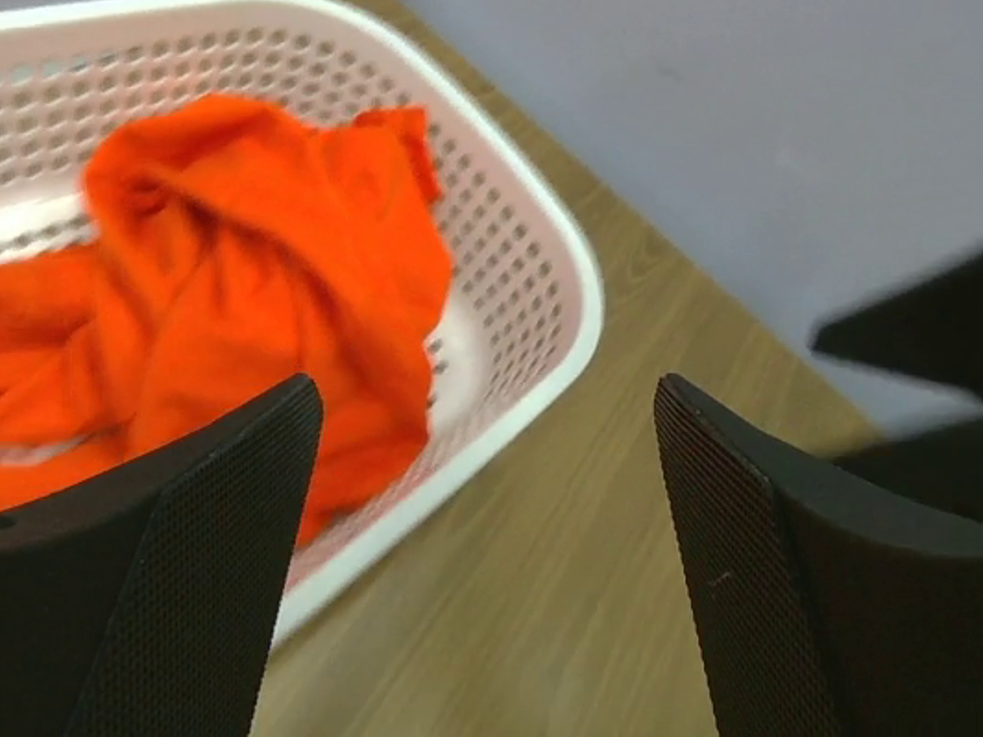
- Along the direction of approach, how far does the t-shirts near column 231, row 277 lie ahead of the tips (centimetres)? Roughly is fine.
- ~10 centimetres
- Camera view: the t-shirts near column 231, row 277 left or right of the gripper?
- left
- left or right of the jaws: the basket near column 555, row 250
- right
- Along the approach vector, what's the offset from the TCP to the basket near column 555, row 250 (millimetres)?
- ~168 millimetres
